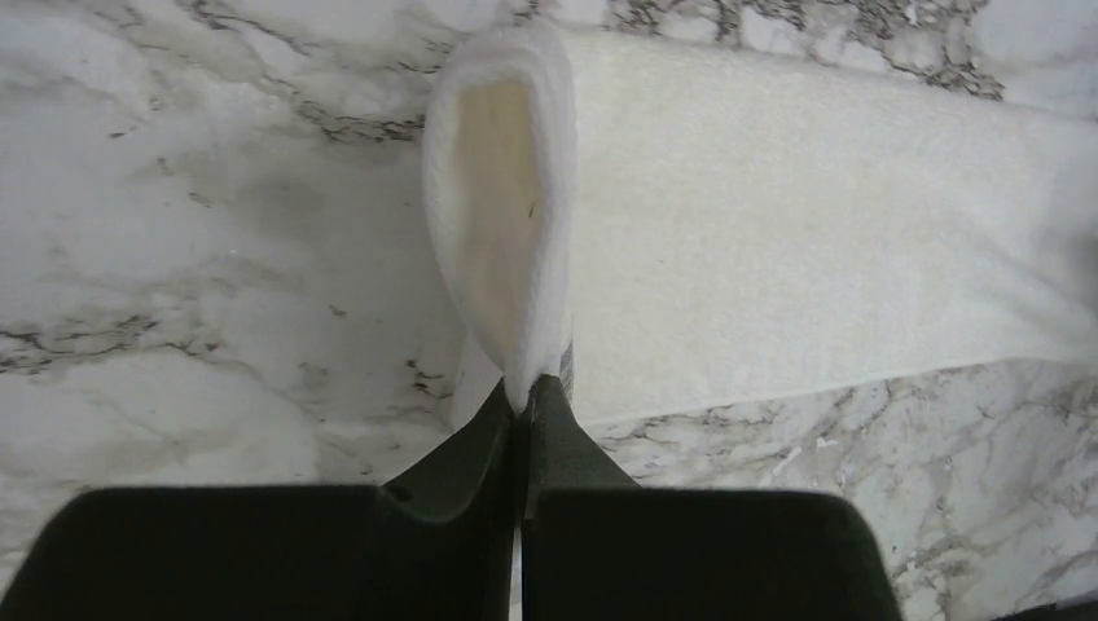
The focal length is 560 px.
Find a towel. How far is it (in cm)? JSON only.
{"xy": [780, 227], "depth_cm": 25.6}
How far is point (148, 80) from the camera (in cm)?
15.9
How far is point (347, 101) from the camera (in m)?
0.180
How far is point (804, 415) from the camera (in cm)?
30.7
